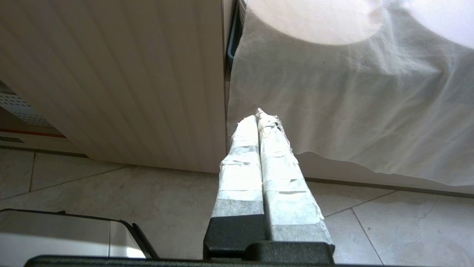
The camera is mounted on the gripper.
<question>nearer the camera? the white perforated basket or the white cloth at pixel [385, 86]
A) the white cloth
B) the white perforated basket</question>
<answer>A</answer>
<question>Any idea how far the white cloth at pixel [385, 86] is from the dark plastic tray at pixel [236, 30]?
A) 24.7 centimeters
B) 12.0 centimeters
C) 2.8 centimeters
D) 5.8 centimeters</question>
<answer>A</answer>
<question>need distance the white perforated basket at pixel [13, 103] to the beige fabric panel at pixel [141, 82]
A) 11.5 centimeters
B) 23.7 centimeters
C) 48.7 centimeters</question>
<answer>C</answer>
